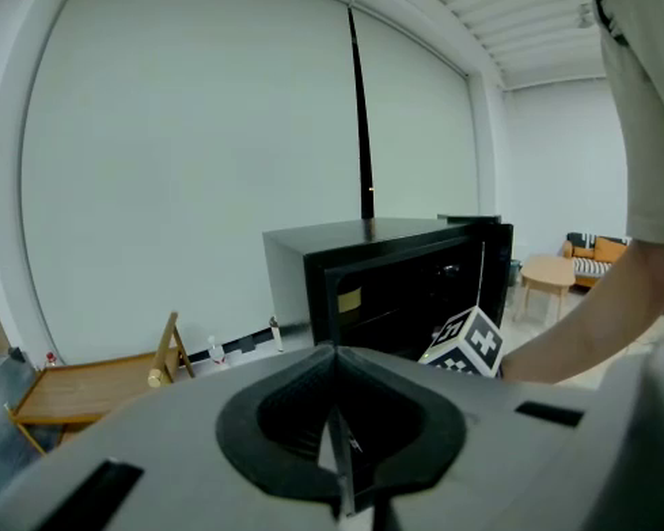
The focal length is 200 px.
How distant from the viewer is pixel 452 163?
1636 millimetres

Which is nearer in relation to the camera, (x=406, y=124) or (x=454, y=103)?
(x=406, y=124)

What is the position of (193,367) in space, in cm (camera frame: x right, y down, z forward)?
(-70.7, 53.7, 89.4)

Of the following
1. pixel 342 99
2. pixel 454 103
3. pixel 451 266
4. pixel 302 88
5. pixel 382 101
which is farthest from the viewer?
pixel 454 103

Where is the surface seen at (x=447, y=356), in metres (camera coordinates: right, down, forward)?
(0.126, 0.103, 0.202)

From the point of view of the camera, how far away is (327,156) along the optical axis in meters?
1.03

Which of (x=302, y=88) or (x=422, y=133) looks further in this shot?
(x=422, y=133)

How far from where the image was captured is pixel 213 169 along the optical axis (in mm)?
752

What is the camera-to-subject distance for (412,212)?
56.83 inches

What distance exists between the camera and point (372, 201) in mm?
1231

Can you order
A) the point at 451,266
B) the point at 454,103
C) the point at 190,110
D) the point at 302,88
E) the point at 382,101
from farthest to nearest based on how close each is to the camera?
the point at 454,103 → the point at 382,101 → the point at 302,88 → the point at 190,110 → the point at 451,266

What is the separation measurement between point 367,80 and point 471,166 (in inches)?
62.19

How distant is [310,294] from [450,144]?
6.950ft

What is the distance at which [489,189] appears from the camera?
6.327 feet

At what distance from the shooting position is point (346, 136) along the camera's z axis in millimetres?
1060

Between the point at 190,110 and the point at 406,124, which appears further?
the point at 406,124

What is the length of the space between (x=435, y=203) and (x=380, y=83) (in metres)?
1.03

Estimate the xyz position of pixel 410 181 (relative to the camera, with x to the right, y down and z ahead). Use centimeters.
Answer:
(58.4, -61.7, 137.5)

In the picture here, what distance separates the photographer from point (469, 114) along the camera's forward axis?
1708mm

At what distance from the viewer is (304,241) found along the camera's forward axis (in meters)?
0.30

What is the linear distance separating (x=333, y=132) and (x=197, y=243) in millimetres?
910

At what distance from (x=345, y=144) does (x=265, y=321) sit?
108.2 cm

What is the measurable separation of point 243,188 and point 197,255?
1.193 ft
